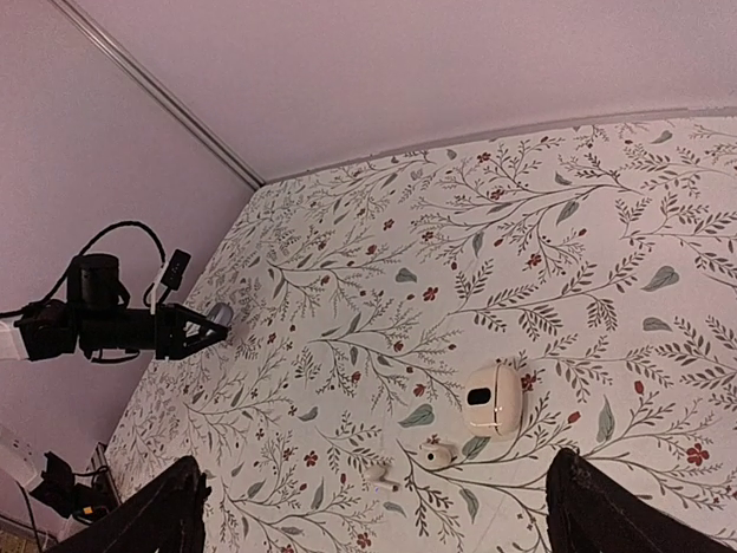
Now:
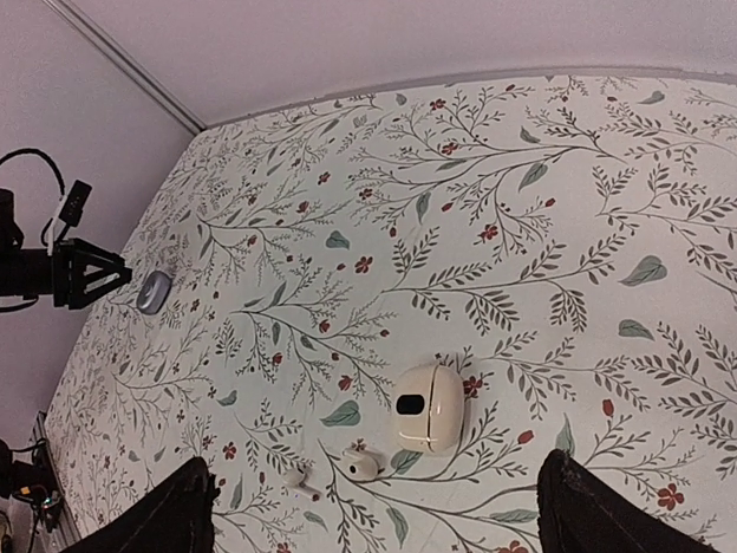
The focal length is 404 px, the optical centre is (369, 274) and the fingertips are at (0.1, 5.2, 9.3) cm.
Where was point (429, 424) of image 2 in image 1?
[495, 412]
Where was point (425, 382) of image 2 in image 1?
[490, 379]
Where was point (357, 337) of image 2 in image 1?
[428, 352]
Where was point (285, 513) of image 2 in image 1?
[365, 506]
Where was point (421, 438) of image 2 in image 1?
[489, 424]
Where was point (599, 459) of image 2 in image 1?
[635, 429]
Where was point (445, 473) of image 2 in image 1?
[509, 453]
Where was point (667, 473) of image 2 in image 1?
[693, 435]
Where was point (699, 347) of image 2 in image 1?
[710, 333]
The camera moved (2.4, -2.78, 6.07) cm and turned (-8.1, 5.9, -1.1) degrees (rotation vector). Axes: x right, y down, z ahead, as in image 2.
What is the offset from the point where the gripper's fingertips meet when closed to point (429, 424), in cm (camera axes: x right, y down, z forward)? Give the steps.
In image 1: (495, 412)
Lens distortion: small
With the camera's turn undone = (495, 412) rotated by (8.1, -5.9, 1.1) degrees = (445, 350)
Disparity in y = 350 - 424 = -74 px
Pixels from centre = 350 - 274 = 76 px
Depth = (focal length · move down - pixels from centre · move ahead) / disparity = (404 · (-2.78) - 76 · 6.07) / (-74) = (-1123.12 - 461.32) / (-74) = -1584.44 / (-74) = 21.4 cm
Right of the camera ≈ 3.4 cm
Down from the camera ≈ 8.4 cm
From the fingertips = (right, down, depth) - fingertips = (3.4, 8.4, 21.4) - (0.1, 5.2, 9.3) = (3.3, 3.2, 12.1) cm
Would closing now pinch that exact spot? no
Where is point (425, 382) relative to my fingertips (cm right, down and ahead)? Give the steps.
In image 1: (490, 379)
Lens distortion: small
With the camera's turn undone = (490, 379) rotated by (8.1, -5.9, 1.1) degrees = (442, 320)
Disparity in y = 320 - 382 = -62 px
Pixels from centre = 320 - 274 = 46 px
Depth = (focal length · move down - pixels from centre · move ahead) / disparity = (404 · (-2.78) - 46 · 6.07) / (-62) = (-1123.12 - 279.22) / (-62) = -1402.34 / (-62) = 22.6 cm
Right of the camera ≈ 3.2 cm
Down from the camera ≈ 6.2 cm
From the fingertips = (right, down, depth) - fingertips = (3.2, 6.2, 22.6) - (0.1, 5.2, 9.3) = (3.1, 1.0, 13.3) cm
Would closing now pinch that exact spot? no
